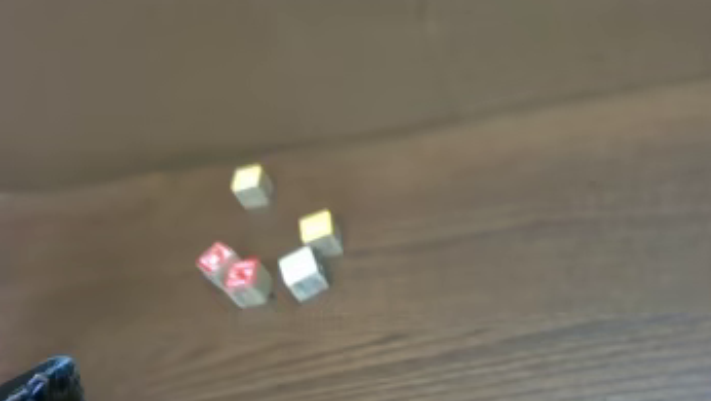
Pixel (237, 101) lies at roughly 750 millimeters from the camera.
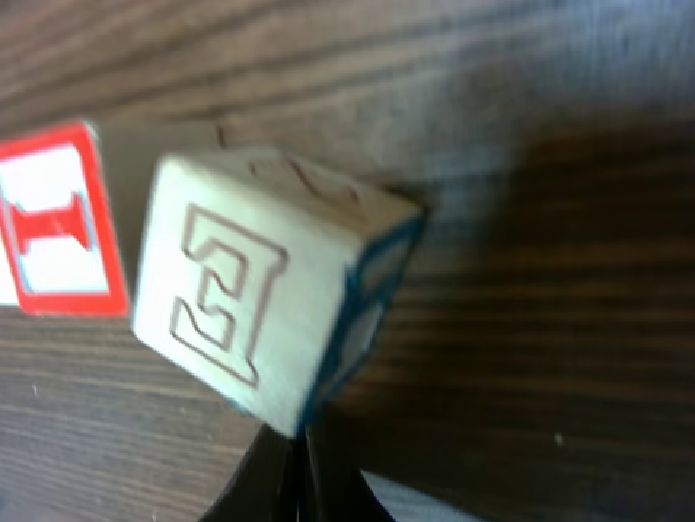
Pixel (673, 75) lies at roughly 64 millimeters from the camera.
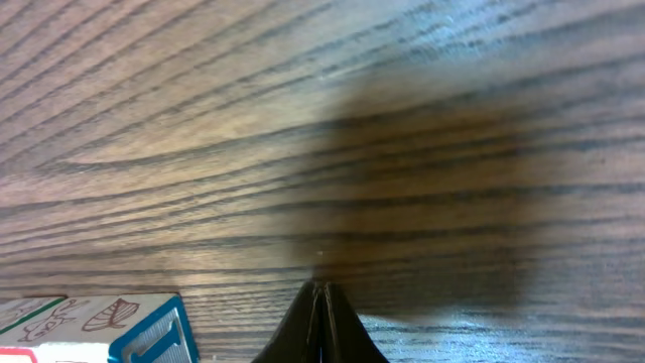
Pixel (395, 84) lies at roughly 82 millimeters from the camera.
